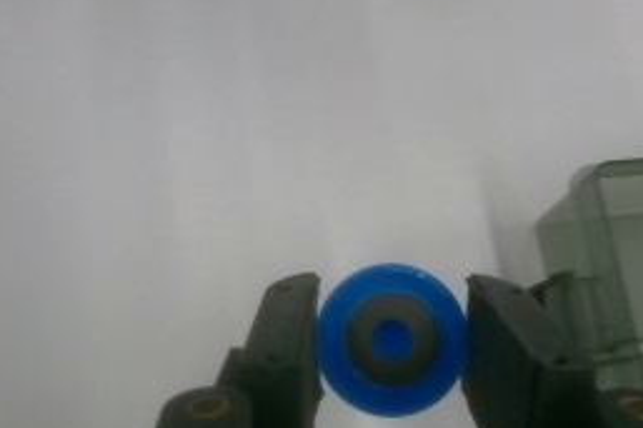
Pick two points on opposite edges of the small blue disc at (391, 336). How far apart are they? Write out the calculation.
True size ≈ 2.4 cm
Endpoints: (391, 264), (391, 414)
Size in the image = 414 − 264 = 150 px
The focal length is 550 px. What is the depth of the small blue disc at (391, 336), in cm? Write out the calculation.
Depth = focal length × true size ÷ size in the image = 550 × 2.4 ÷ 150 = 8.8 cm
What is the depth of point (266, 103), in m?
0.18
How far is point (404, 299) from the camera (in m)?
0.09
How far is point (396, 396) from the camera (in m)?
0.09
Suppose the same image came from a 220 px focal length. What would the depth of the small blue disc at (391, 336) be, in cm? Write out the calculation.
Depth = focal length × true size ÷ size in the image = 220 × 2.4 ÷ 150 = 3.5 cm
